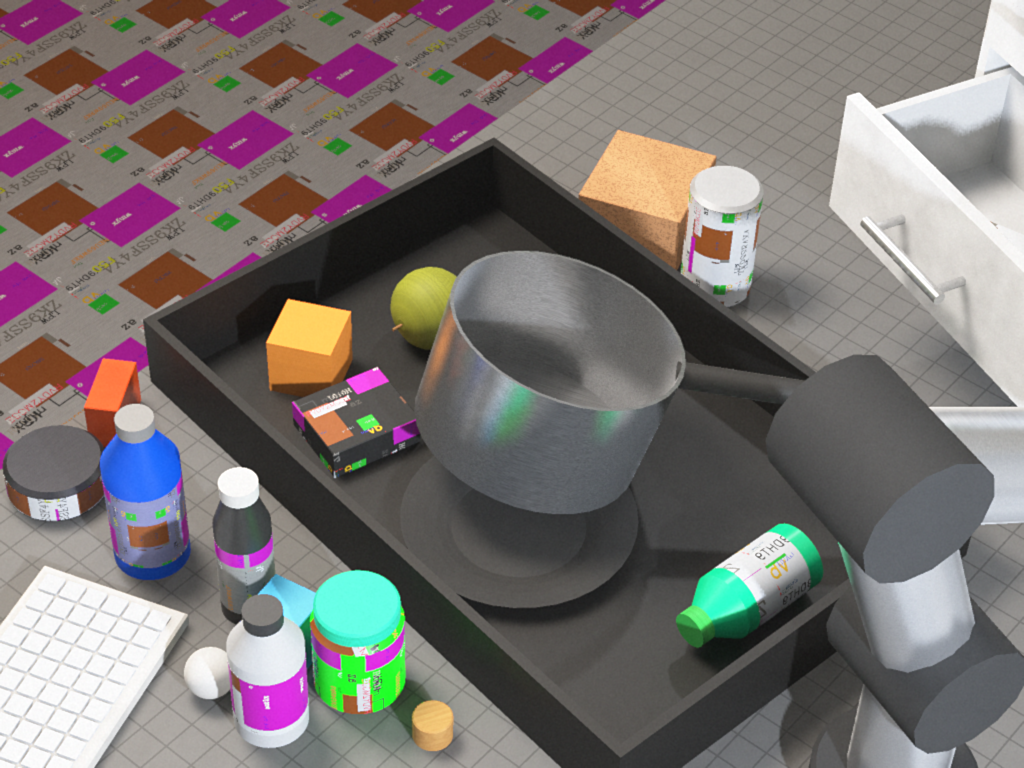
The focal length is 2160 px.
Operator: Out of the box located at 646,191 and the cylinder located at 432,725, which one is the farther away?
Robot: the box
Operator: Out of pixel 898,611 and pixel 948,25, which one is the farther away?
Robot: pixel 948,25
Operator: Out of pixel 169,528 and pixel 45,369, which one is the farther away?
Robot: pixel 45,369
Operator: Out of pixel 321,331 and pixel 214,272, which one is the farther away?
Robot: pixel 214,272
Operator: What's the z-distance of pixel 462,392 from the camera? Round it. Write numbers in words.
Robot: one hundred seventy centimetres
